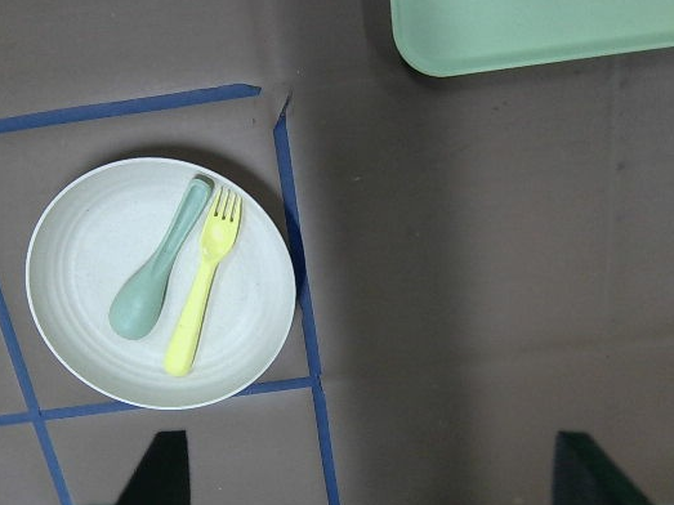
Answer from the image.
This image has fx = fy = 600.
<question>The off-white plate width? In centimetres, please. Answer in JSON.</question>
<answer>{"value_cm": 20.8}</answer>
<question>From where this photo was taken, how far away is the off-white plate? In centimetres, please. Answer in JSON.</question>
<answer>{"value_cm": 45.2}</answer>
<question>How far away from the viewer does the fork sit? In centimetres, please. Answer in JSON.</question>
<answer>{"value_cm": 44.5}</answer>
